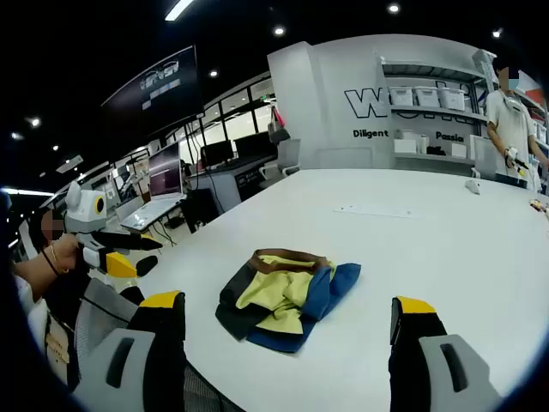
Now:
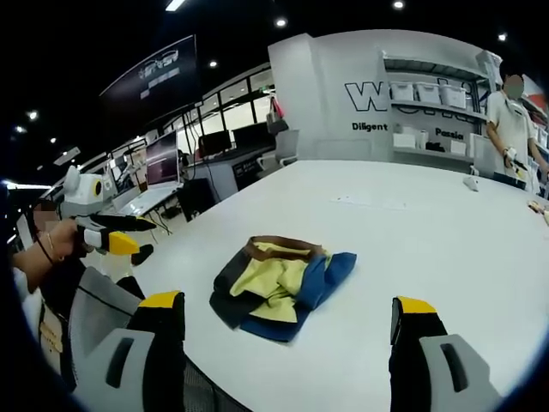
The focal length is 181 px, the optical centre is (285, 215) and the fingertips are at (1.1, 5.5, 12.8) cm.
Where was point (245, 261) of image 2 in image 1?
[251, 274]
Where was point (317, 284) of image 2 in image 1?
[322, 295]
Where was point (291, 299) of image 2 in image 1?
[296, 311]
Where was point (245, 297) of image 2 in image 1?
[251, 309]
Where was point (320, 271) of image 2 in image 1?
[325, 283]
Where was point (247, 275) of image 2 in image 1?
[253, 288]
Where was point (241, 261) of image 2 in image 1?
[246, 274]
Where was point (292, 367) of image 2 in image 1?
[298, 377]
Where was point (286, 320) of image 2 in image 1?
[291, 332]
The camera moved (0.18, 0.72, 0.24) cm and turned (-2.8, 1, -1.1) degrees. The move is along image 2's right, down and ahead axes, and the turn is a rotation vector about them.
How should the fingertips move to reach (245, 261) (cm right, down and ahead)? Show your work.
Same point in image 1: (251, 274)
Lens distortion: small
Corrected for the turn = (251, 274) rotated by (2.8, -1, 1.1) degrees = (247, 264)
Parallax in y = 264 - 261 = 3 px, too small to triangulate
Depth by eye ≈ 29.3 cm
Right of the camera ≈ -6.6 cm
Down from the camera ≈ 7.7 cm
From the fingertips = (right, down, depth) - fingertips = (-6.6, 7.7, 29.3) - (1.1, 5.5, 12.8) = (-7.7, 2.2, 16.5) cm
If I closed now, would that point be between the fingertips? no
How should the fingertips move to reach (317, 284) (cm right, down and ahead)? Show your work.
Same point in image 1: (322, 295)
Lens distortion: small
Corrected for the turn = (322, 295) rotated by (2.8, -1, 1.1) degrees = (317, 285)
Parallax in y = 285 - 284 = 1 px, too small to triangulate
Depth by eye ≈ 25.6 cm
Right of the camera ≈ 4.8 cm
Down from the camera ≈ 10.4 cm
From the fingertips = (right, down, depth) - fingertips = (4.8, 10.4, 25.6) - (1.1, 5.5, 12.8) = (3.7, 4.9, 12.8) cm
If I closed now, would that point be between the fingertips? no
